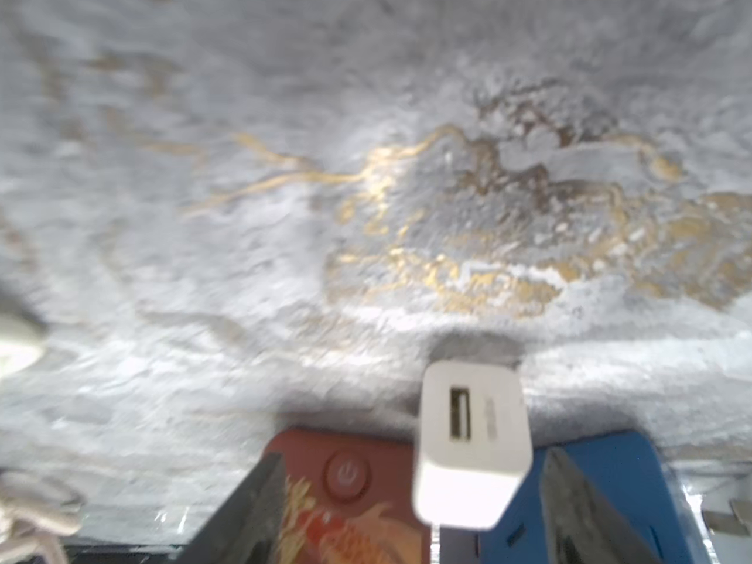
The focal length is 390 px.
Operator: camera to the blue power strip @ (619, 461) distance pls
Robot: 4.6 inches
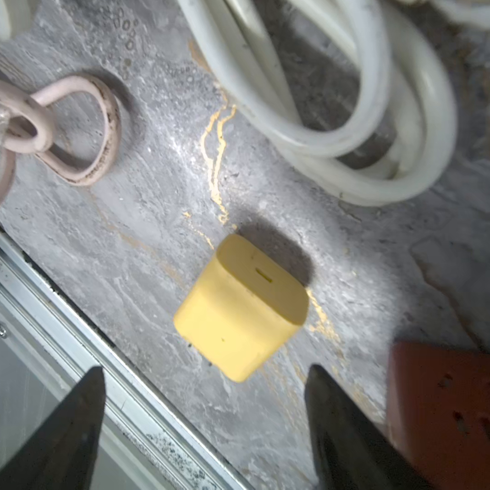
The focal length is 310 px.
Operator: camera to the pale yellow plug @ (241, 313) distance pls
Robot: 4.6 inches
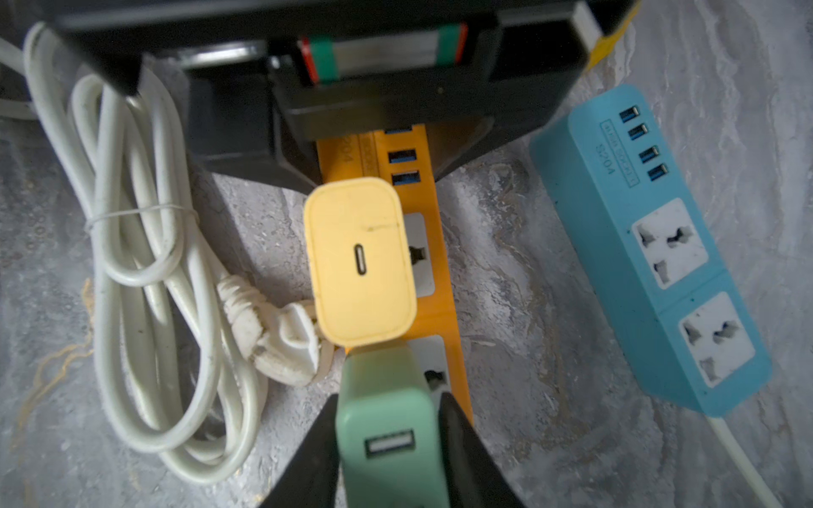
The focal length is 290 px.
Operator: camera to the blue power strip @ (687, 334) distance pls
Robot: 5.6 inches
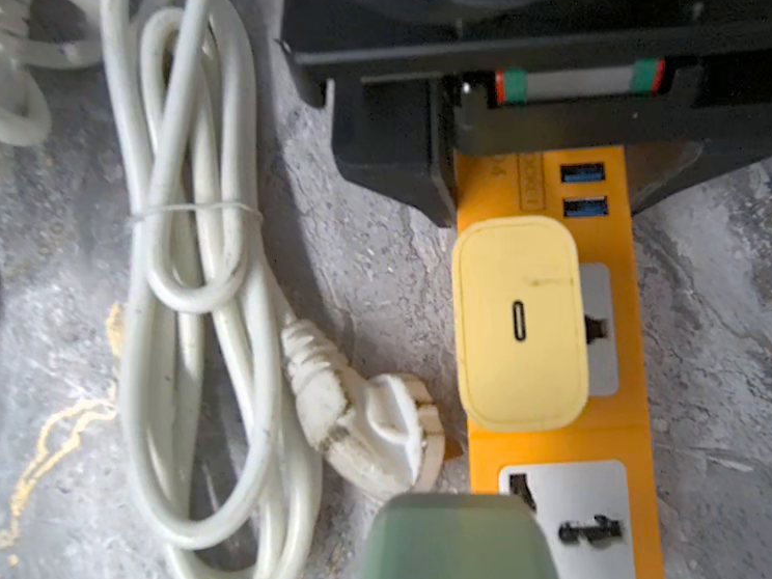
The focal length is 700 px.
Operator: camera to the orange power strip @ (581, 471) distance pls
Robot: 7.1 inches
